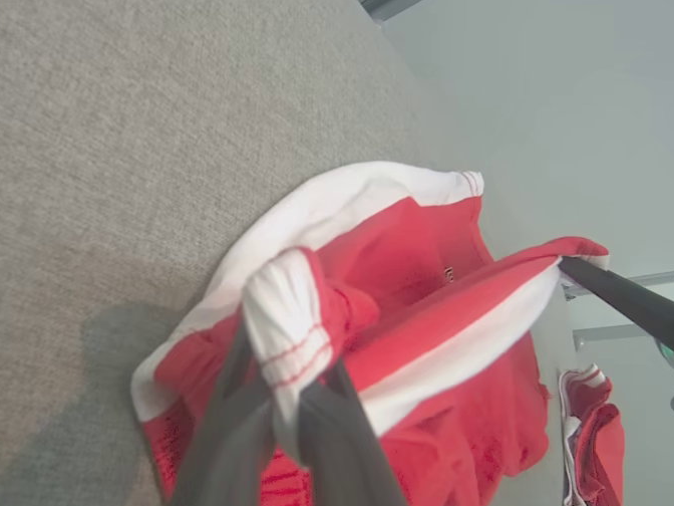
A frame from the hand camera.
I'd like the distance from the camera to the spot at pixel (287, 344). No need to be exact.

79 millimetres.

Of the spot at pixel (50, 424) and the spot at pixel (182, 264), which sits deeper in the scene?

The spot at pixel (182, 264).

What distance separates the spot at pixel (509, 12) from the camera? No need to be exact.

625 millimetres.

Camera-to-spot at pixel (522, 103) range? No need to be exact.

758 millimetres.

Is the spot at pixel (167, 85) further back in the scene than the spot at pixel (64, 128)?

Yes.

